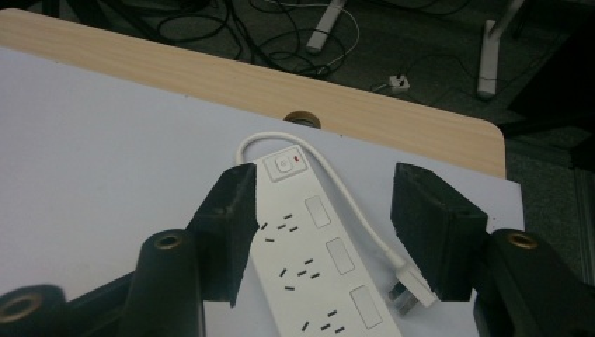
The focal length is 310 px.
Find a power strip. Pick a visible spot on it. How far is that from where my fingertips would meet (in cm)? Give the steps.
Where the fingertips would meet: pixel (321, 185), depth ≈ 11.2 cm
Power strip: pixel (319, 261), depth ≈ 25.7 cm
Forward = object depth − fingertip depth = 25.7 − 11.2 = 14.5 cm
Right of the fingertips ≈ 1.0 cm
Down from the fingertips ≈ 7.3 cm
Straight-line distance = √(forward² + right² + down²) = √(14.5² + 1.0² + 7.3²) = 16.3 cm
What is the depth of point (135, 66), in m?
0.44
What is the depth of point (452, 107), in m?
1.15
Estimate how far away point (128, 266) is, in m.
0.28
